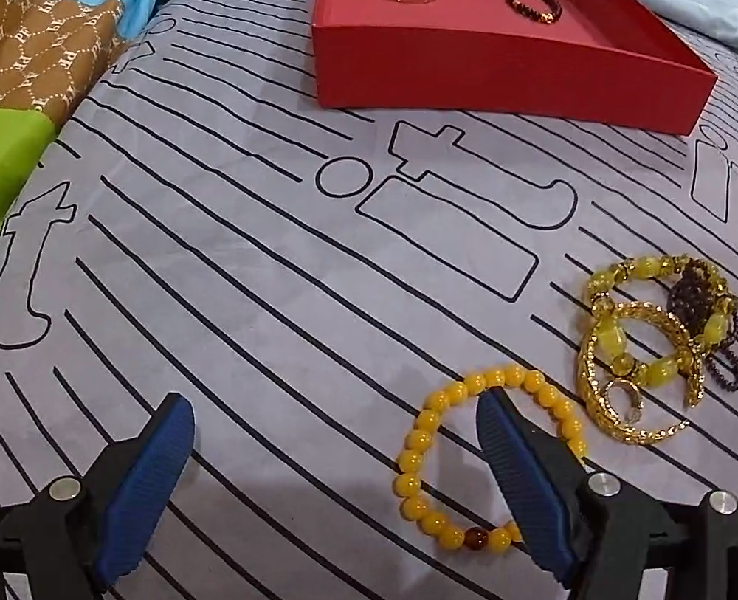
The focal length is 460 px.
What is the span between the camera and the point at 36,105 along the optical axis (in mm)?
217

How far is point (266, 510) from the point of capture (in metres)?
0.127

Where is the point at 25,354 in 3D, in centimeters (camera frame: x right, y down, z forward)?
(-13.8, 2.5, 14.5)

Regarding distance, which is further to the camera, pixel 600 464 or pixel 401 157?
pixel 401 157

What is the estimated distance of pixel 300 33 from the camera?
0.899ft

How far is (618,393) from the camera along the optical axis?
15.0cm

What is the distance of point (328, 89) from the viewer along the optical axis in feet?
0.699

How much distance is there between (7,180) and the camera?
0.654 ft

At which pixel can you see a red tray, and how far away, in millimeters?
(508,77), 205 millimeters

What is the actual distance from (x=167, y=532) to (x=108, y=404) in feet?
0.166

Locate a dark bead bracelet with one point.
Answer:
(533,5)

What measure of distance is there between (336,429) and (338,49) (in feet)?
0.551

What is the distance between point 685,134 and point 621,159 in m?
0.074

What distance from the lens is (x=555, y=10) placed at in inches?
12.44

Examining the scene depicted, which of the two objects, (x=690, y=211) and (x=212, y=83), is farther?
(x=212, y=83)

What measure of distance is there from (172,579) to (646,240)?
23.5 cm

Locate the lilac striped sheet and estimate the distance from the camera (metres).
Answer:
(257, 309), 0.162 metres

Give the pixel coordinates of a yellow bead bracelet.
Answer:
[409, 483]

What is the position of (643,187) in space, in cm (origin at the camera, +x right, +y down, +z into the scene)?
(14.8, -5.7, 20.4)

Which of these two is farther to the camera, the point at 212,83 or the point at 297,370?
the point at 212,83

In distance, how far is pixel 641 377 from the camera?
0.148 metres
